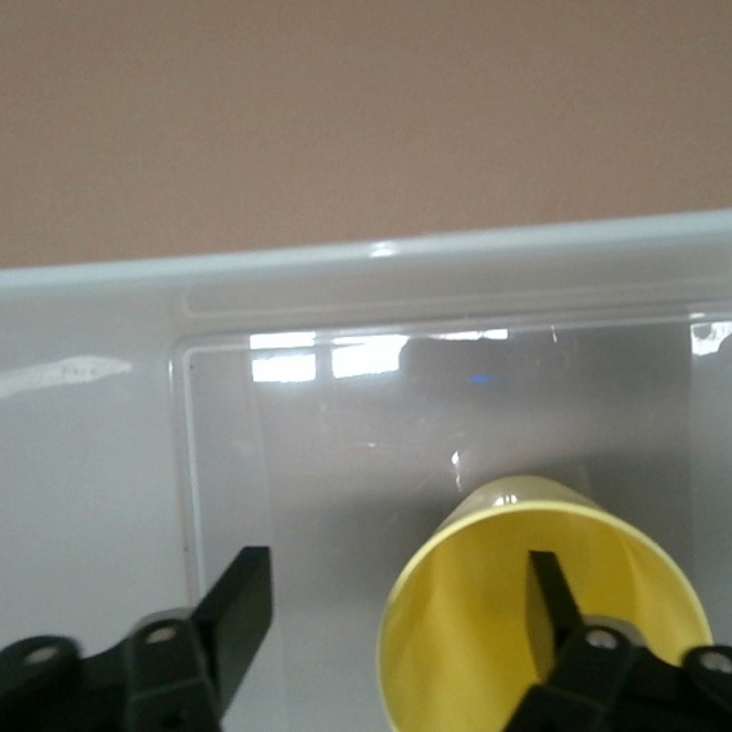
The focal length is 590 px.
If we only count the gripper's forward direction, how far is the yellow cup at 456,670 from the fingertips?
10mm
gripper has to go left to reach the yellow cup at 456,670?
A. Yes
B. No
B
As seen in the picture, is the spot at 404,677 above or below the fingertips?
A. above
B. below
B
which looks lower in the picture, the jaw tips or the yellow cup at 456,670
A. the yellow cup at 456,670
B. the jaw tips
A
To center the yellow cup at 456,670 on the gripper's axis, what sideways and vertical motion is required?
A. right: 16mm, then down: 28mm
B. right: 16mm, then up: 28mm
A
